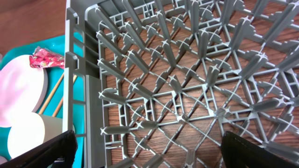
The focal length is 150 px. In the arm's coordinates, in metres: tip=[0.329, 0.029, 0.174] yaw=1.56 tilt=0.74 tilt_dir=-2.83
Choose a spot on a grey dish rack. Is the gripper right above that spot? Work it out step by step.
Grey dish rack: pixel (186, 69)
Going straight down, the gripper lands at: (176, 129)
Gap right in the picture ≈ 0.024 m
Gap up in the picture ≈ 0.100 m
Picture right, in the arm's axes = (cos(yaw), sin(yaw)) = (cos(1.56), sin(1.56)) = (0.011, 1.000)
Picture up, in the arm's axes = (-sin(yaw), cos(yaw)) = (-1.000, 0.011)
Move = gap right * picture right + gap up * picture up = 0.024 * (0.011, 1.000) + 0.100 * (-1.000, 0.011) = (-0.100, 0.025) m
Goal = tip + move = (0.329, 0.029) + (-0.100, 0.025) = (0.229, 0.054) m
Distance to move = sqrt((-0.100)^2 + 0.025^2) = 0.103 m
Lined up (within 0.02 m)? 0.103 >= 0.02, so no
